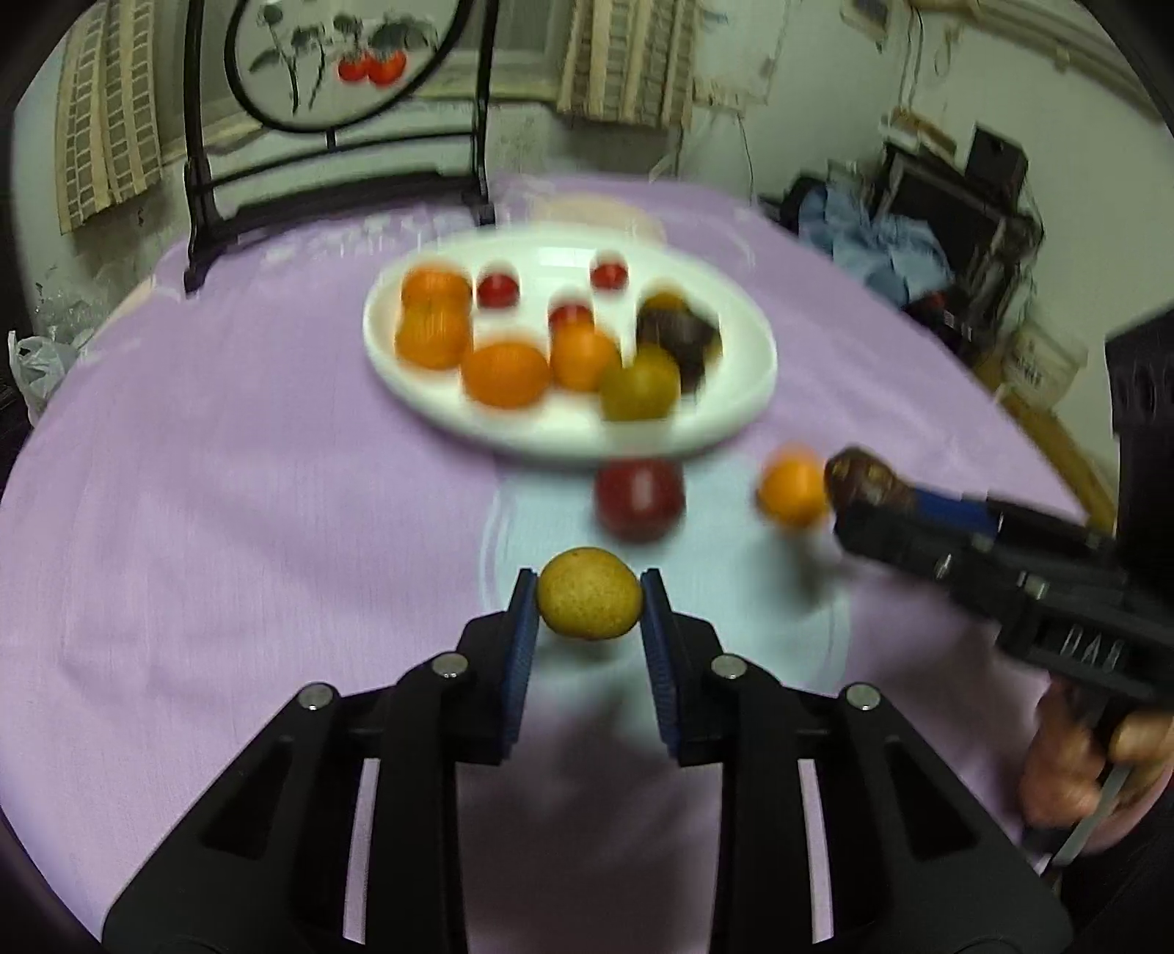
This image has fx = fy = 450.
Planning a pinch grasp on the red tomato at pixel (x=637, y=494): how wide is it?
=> 35 mm
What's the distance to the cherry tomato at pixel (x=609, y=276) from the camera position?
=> 312 mm
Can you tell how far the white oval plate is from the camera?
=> 341 mm
